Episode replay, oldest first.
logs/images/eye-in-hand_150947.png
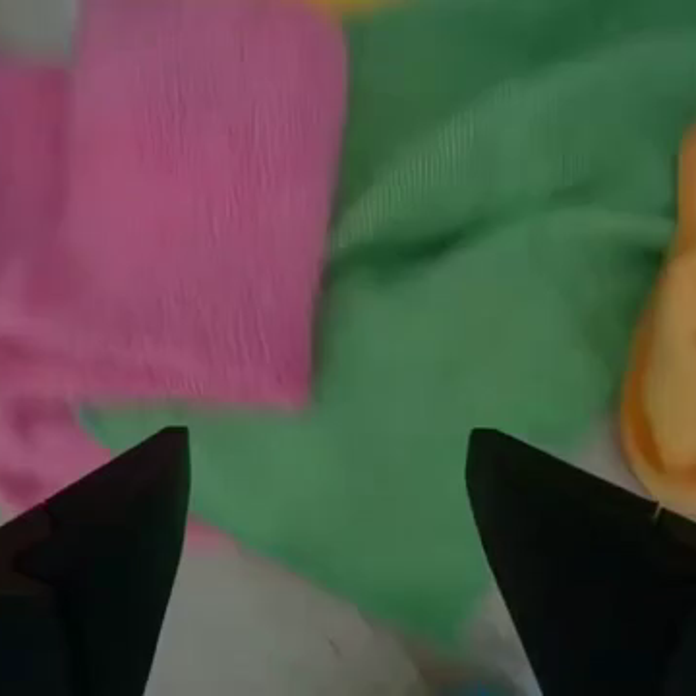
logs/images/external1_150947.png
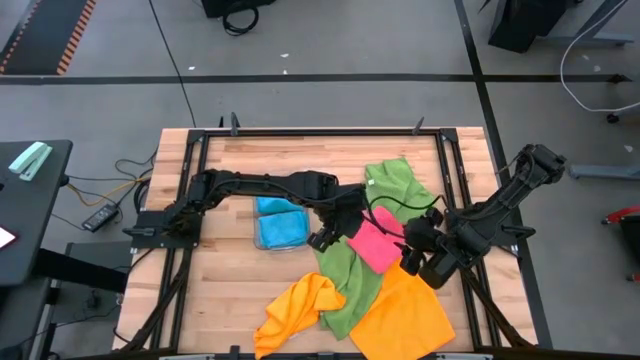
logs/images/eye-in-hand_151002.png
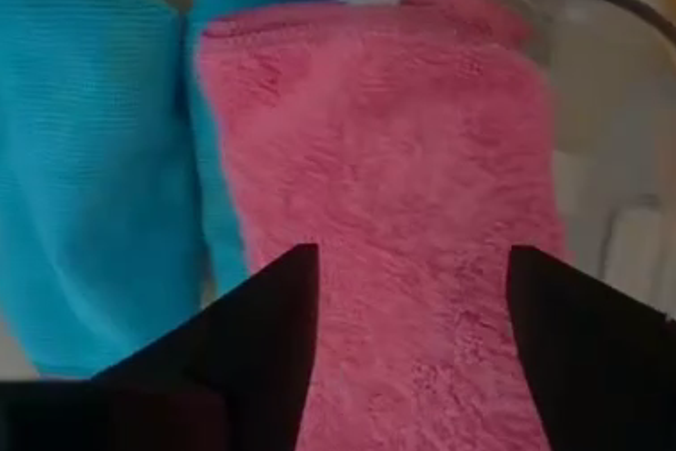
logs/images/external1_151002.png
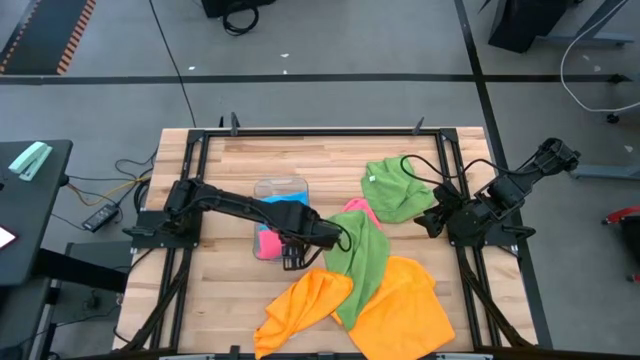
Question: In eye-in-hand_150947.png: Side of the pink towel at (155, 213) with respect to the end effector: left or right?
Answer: Left.

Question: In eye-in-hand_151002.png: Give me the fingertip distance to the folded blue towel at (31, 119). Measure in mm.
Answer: 135 mm.

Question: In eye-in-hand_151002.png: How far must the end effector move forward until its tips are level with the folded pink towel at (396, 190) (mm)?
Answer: 34 mm.

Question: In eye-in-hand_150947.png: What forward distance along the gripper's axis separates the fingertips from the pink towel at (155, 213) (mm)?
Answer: 120 mm.

